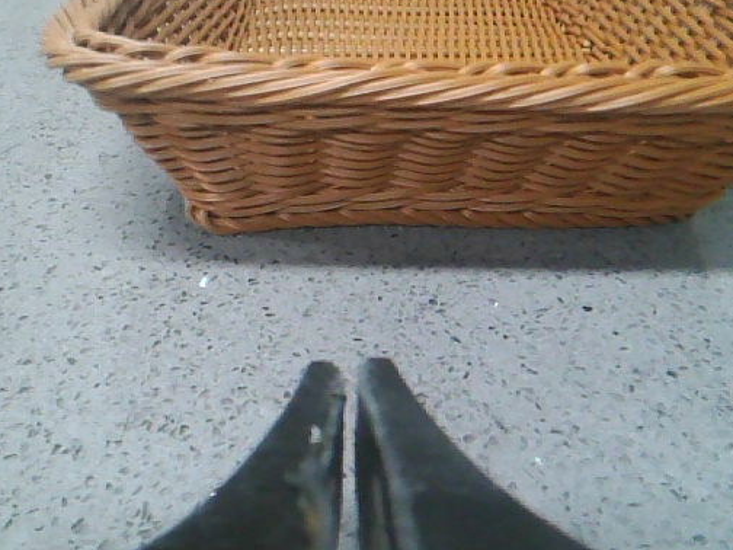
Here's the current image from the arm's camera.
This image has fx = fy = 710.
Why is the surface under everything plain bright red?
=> It isn't red; it's speckled grey.
Check if pixel (x=26, y=239) is closer to camera than the brown basket near (x=435, y=140). True or false?
=> false
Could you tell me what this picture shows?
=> A brown woven basket sits on a speckled grey surface, with the dark tips of a gripper pointing towards it from below.
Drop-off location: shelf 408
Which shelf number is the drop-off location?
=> The drop-off location is shelf 408.
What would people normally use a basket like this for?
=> Holding or carrying things
Find the distance between pixel (x=659, y=342) and the camera.
=> 20.4 cm
